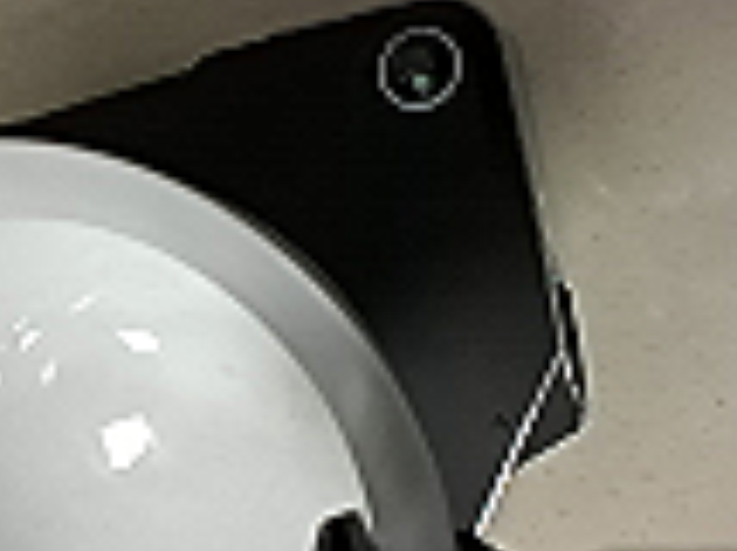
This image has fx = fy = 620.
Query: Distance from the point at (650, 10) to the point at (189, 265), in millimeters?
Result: approx. 621 mm
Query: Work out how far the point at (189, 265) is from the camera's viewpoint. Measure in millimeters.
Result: approx. 168 mm
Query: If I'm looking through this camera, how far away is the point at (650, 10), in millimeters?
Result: approx. 635 mm
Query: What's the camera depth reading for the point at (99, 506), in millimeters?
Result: approx. 164 mm
